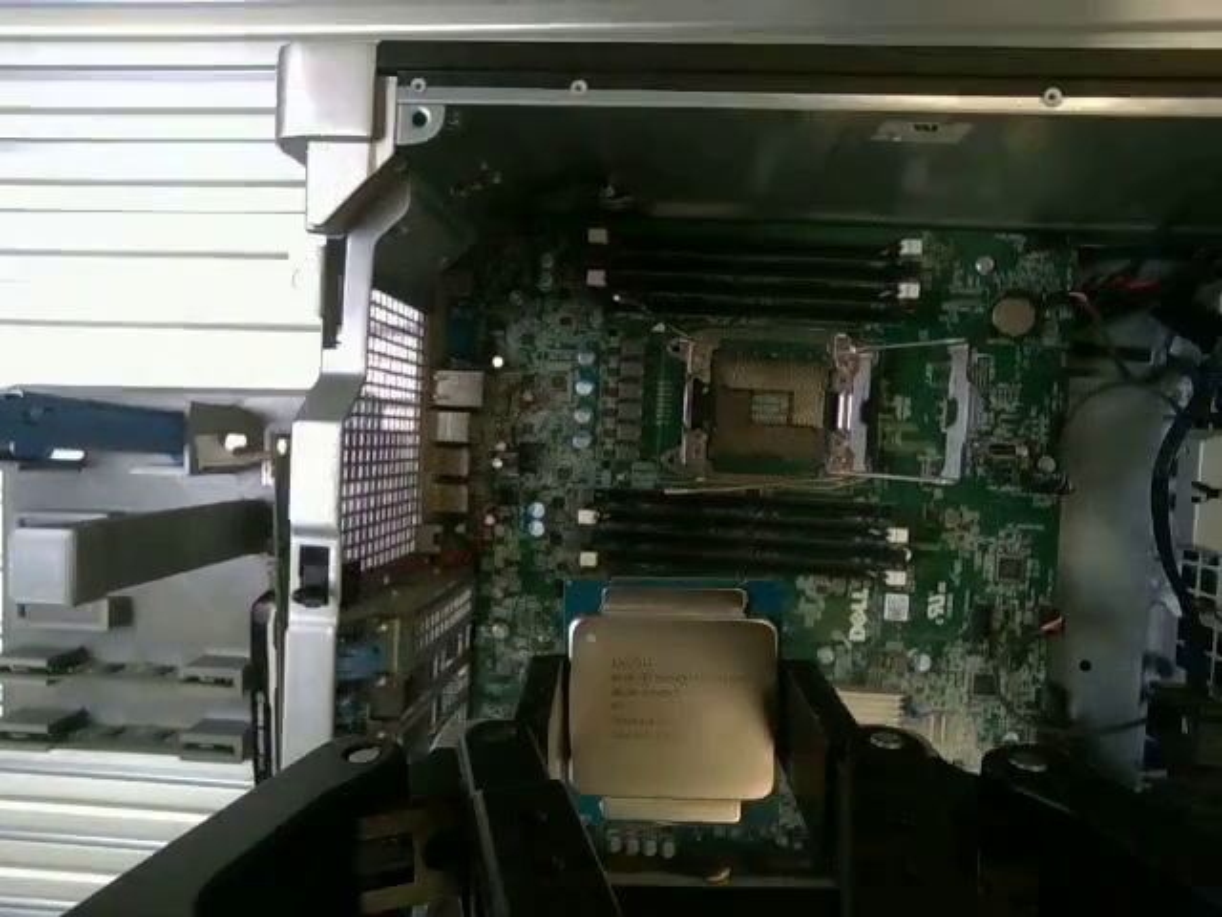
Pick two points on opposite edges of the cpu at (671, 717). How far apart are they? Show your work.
Real size ≈ 4.2 cm
Opposite edges: (668, 821), (675, 590)
Apparent size = √((675 - 668)² + (821 - 590)²) = 231 px
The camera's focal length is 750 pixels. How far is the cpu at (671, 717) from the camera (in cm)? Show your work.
Distance from the camera = focal length × real size / apparent size = 750 × 4.2 / 231 = 13.6 cm
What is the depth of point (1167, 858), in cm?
7.6
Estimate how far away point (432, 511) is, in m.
0.368
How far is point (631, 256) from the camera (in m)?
0.370
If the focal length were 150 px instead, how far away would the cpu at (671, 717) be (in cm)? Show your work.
Distance from the camera = focal length × real size / apparent size = 150 × 4.2 / 231 = 2.7 cm
